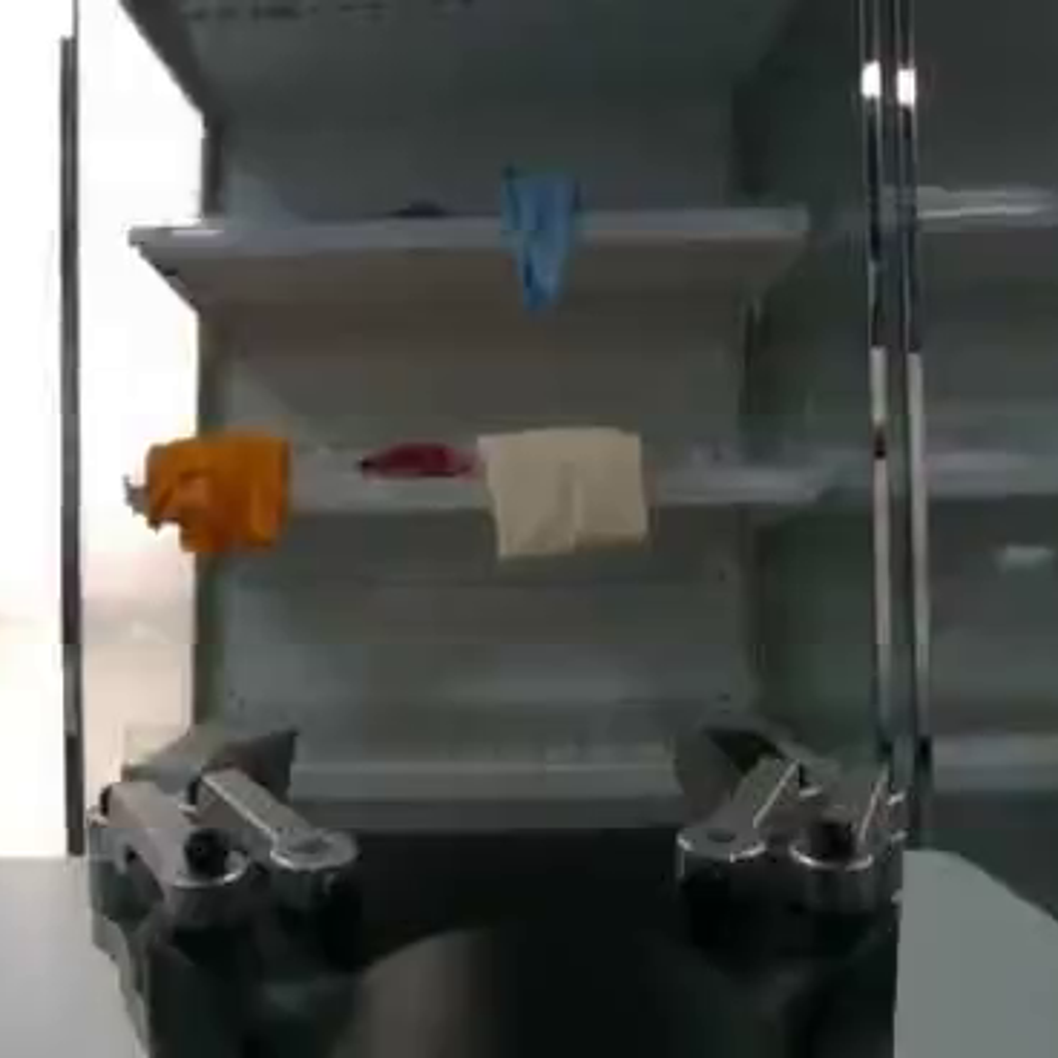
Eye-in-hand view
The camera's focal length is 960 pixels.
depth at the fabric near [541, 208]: 120.9 centimetres.
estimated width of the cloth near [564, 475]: 19.2 centimetres.
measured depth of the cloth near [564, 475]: 118.5 centimetres.
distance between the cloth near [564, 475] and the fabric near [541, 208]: 34.3 centimetres.
